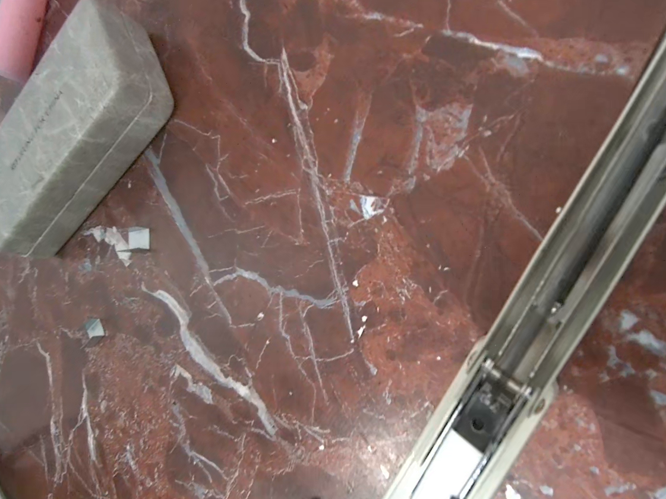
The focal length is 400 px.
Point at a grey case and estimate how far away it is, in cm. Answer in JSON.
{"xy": [94, 103], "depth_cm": 21.5}
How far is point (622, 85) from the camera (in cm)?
13.7
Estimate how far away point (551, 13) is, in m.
0.147
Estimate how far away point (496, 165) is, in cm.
15.6
